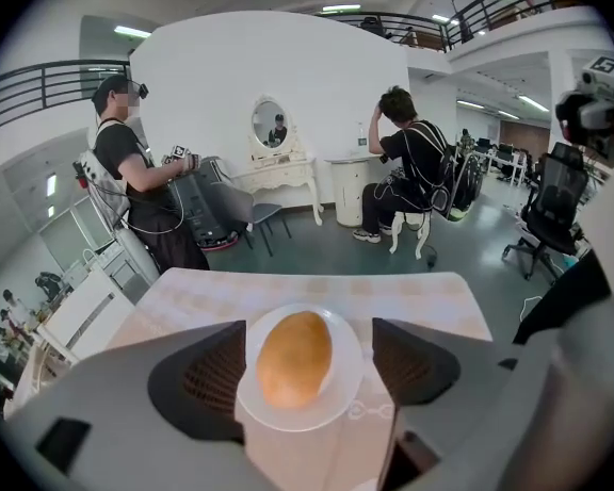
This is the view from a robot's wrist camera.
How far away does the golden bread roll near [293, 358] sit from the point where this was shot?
Roughly 11.2 centimetres from the viewpoint.
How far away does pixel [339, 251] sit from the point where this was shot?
Roughly 149.2 centimetres from the viewpoint.
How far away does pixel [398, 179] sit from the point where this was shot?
Roughly 105.4 centimetres from the viewpoint.
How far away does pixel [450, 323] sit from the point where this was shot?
Roughly 15.1 centimetres from the viewpoint.
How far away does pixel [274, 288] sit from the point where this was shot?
Roughly 26.8 centimetres from the viewpoint.
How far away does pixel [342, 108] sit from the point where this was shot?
Roughly 151.7 centimetres from the viewpoint.
